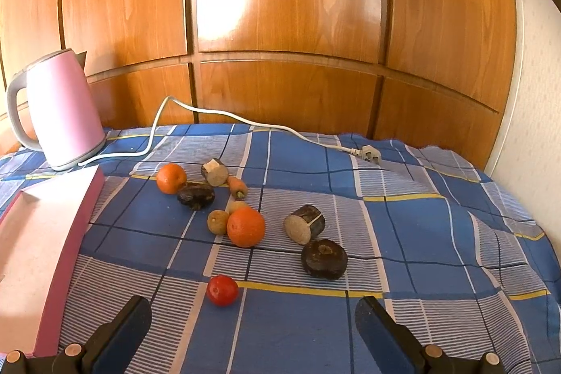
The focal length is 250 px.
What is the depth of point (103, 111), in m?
0.509
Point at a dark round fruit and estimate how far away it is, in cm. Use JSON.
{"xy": [324, 259], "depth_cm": 21.5}
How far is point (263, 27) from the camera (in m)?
0.362
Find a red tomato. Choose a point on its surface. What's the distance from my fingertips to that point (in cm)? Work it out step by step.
Where the fingertips would meet: at (254, 291), depth ≈ 12.9 cm
Red tomato: at (221, 288), depth ≈ 19.2 cm
Ahead = object depth - fingertip depth = 19.2 - 12.9 = 6.3 cm
Right of the fingertips ≈ -2.6 cm
Down from the fingertips ≈ 1.5 cm
Distance = √(ahead² + right² + down²) = √(6.3² + (-2.6)² + 1.5²) = 7.0 cm
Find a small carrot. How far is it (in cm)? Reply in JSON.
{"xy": [238, 190], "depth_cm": 30.4}
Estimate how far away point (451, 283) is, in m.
0.207
